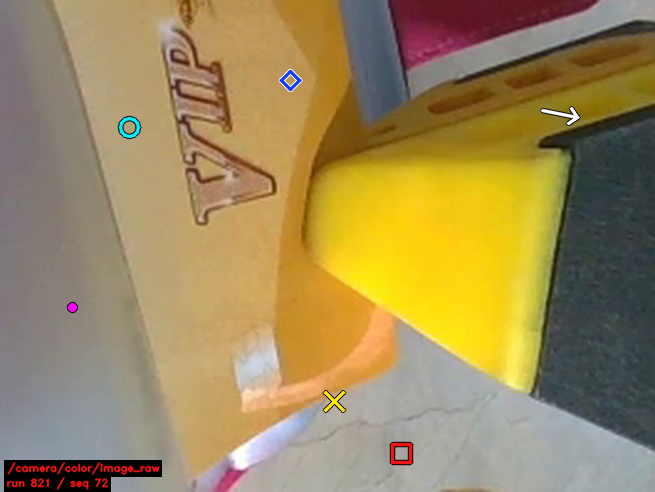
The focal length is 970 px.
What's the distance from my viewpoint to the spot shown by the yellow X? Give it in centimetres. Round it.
20
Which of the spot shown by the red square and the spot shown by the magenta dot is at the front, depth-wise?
spot shown by the magenta dot
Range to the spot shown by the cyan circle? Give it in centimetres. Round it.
12
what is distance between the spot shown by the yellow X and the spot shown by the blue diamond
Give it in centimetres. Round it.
8
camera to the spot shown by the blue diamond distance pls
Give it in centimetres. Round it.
14
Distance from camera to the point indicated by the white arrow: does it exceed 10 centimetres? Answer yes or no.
yes
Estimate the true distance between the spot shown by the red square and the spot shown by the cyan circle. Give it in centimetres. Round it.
13
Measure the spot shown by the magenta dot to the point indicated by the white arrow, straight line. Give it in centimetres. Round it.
7
